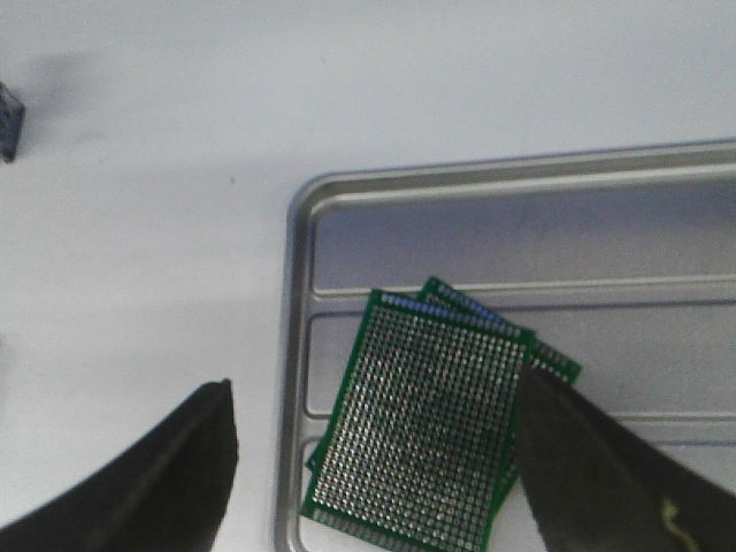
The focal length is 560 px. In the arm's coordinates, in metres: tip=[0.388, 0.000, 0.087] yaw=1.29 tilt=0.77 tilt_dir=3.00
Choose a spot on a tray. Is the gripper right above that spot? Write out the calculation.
Tray: pixel (604, 252)
Spot straight below the gripper: (411, 451)
Offset right in the picture ≈ 0.072 m
Offset up in the picture ≈ 0.067 m
Picture right, in the arm's axes = (cos(yaw), sin(yaw)) = (cos(1.29), sin(1.29)) = (0.277, 0.961)
Picture up, in the arm's axes = (-sin(yaw), cos(yaw)) = (-0.961, 0.277)
Move = offset right × picture right + offset up × picture up = 0.072 × (0.277, 0.961) + 0.067 × (-0.961, 0.277) = (-0.044, 0.088) m
Goal = tip + move = (0.388, 0.000) + (-0.044, 0.088) = (0.344, 0.088) m
Distance to move = √((-0.044)² + 0.088²) = 0.098 m
Lined up (within 0.02 m)? 0.098 ≥ 0.02, so no
